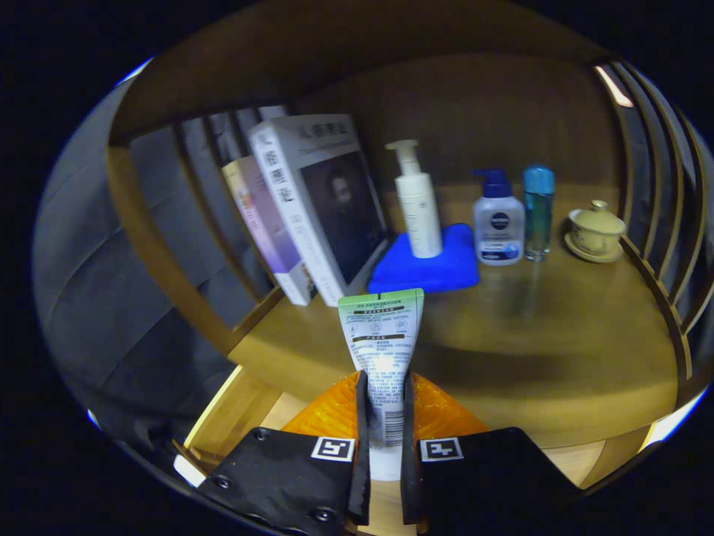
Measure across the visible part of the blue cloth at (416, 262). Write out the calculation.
Real span ≈ 12.7 cm
Edges: (375, 268), (473, 254)
Span in the image = √((473 - 375)² + (268 - 254)²) = 99 px
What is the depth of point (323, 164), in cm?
23.4
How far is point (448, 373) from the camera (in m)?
0.189
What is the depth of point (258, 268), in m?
0.727
